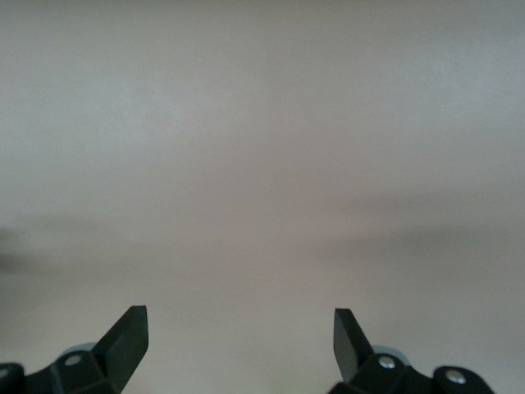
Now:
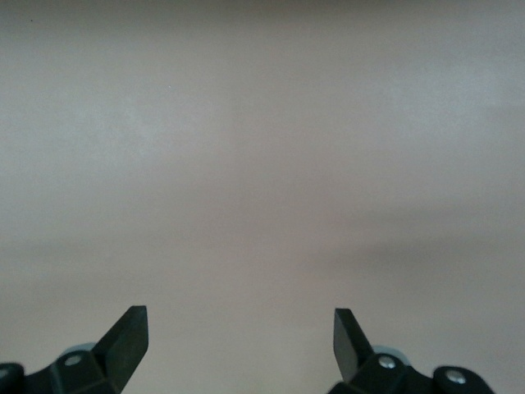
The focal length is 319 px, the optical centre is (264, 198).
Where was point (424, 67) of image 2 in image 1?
[479, 40]
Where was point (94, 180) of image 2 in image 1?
[119, 160]
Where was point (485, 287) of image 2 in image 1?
out of view
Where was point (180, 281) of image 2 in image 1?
[208, 268]
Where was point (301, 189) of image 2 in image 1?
[339, 172]
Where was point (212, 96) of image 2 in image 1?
[247, 70]
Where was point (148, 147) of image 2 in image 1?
[177, 125]
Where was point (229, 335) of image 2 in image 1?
[258, 323]
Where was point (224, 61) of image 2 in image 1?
[260, 32]
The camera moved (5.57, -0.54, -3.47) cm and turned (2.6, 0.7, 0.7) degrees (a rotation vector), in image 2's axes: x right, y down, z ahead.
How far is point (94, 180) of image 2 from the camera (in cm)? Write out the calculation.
In image 1: (119, 160)
Lens distortion: small
With the camera's turn undone = (119, 160) rotated by (-2.6, -0.7, -0.7) degrees = (115, 176)
Shift in x = 115 - 94 = 21 px
Pixels from centre = 115 - 264 = -149 px
Depth = (focal length · move right - pixels from centre · move ahead) / shift = (319 · 5.57 - (-149) · (-3.47)) / 21 = (1776.83 - 517.03) / 21 = 1259.8 / 21 = 60.0 cm
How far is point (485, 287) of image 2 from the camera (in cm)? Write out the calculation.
In image 1: out of view, so can't triangulate
Depth ≈ 62.4 cm
